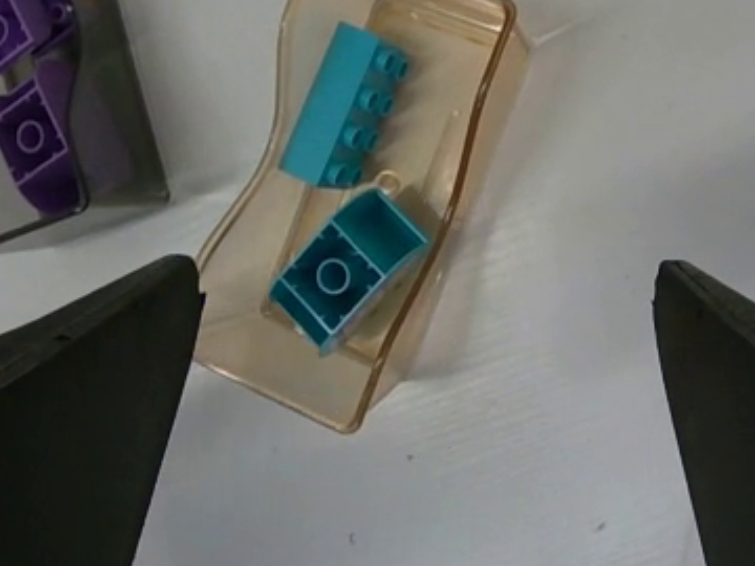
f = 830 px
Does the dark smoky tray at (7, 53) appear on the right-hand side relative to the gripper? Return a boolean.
false
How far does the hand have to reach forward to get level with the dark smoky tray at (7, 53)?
It's 17.8 centimetres.
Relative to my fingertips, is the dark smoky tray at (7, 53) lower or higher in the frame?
In the frame, the dark smoky tray at (7, 53) appears higher than the fingertips.
